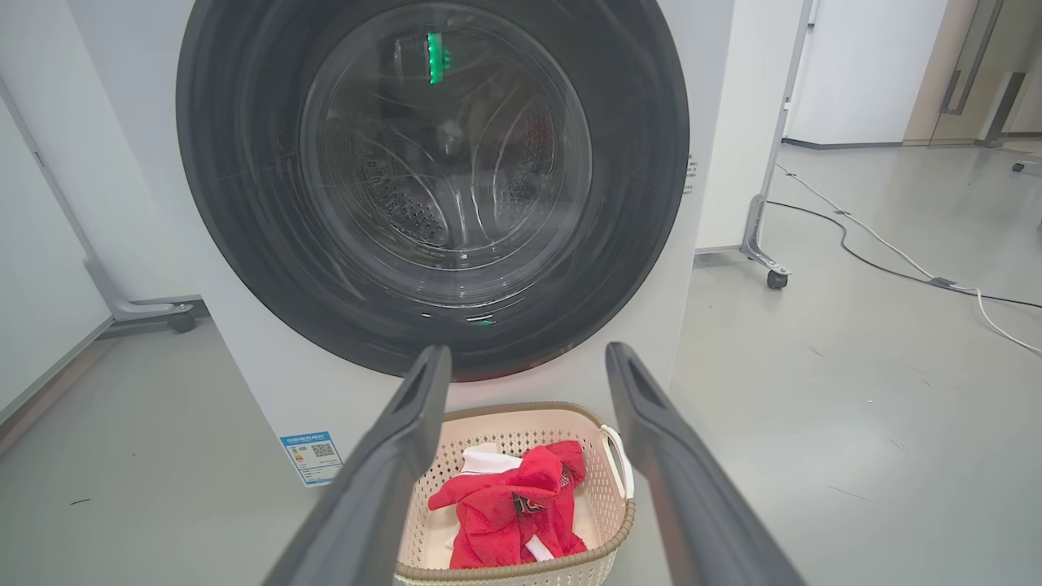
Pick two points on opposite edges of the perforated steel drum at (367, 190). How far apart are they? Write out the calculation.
Actual size ≈ 46.0 cm
Edge pixels: (191, 190), (682, 190)
Size in pixels = 682 − 191 = 491 px
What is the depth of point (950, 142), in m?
2.828
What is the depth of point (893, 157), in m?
2.627
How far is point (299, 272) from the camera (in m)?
0.404
